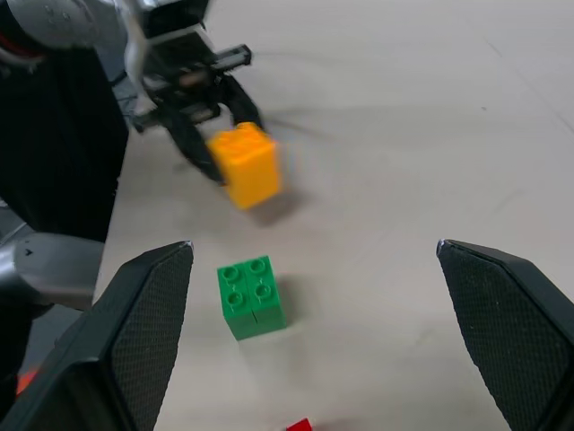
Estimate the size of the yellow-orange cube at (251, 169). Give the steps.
Real size ≈ 4.9 cm
Edges: (235, 129), (264, 200)
Size in pixels = √((264 - 235)² + (200 - 129)²) = 77 px
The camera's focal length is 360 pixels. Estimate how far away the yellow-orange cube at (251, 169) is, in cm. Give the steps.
Distance = focal length × real size / size in pixels = 360 × 4.9 / 77 = 22.9 cm
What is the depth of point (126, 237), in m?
0.255
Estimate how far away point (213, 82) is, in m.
0.261
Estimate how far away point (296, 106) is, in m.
0.326
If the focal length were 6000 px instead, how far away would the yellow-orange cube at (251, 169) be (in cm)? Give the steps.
Distance = focal length × real size / size in pixels = 6000 × 4.9 / 77 = 381.8 cm
